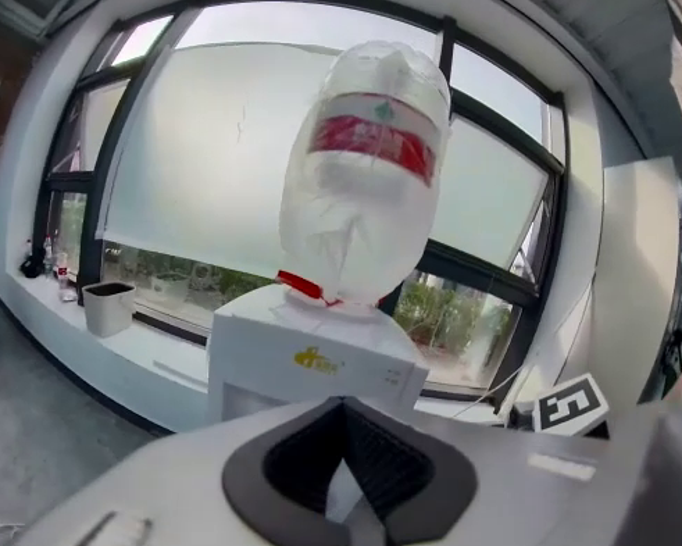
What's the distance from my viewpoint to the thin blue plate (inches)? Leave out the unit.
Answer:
can't see any thin blue plate
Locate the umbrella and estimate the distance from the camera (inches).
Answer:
not in view
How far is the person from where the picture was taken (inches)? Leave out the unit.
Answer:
not found
